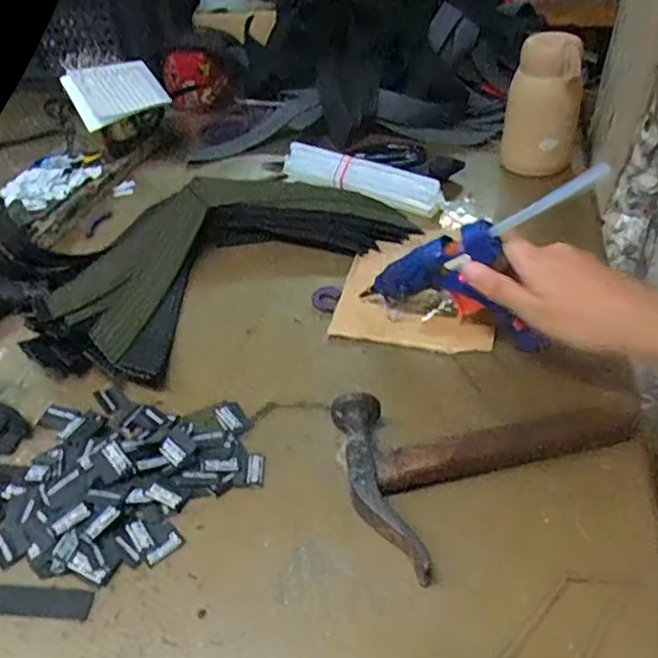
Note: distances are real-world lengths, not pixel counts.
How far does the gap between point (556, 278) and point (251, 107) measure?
56.9cm

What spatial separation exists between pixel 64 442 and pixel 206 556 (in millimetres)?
136

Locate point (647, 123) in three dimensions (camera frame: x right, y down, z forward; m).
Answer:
(0.264, -0.170, 0.505)

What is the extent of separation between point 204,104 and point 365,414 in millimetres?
654

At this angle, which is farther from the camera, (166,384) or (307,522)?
(166,384)

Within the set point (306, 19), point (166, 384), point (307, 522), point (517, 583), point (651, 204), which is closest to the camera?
point (517, 583)

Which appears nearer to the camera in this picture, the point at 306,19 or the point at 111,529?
the point at 111,529

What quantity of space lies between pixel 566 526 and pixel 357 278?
265mm

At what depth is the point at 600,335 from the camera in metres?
0.39

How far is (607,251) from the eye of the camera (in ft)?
1.98

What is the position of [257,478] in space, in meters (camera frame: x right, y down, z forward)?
(-0.045, 0.095, 0.383)

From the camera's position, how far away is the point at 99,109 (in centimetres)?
67.9

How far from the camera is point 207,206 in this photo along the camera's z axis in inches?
23.04

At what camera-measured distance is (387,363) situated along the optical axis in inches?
18.42

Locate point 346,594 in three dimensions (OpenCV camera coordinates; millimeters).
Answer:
(9, 143, 327)

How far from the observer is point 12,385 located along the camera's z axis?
456mm

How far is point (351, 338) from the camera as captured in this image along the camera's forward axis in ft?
1.58

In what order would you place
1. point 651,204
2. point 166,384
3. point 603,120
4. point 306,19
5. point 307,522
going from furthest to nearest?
point 306,19 > point 603,120 > point 651,204 > point 166,384 > point 307,522

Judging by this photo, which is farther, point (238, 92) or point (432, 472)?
point (238, 92)

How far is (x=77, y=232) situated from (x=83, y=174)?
106 mm

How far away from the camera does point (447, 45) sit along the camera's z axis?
89.2 cm

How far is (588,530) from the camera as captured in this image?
0.35m

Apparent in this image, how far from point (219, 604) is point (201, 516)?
0.186ft
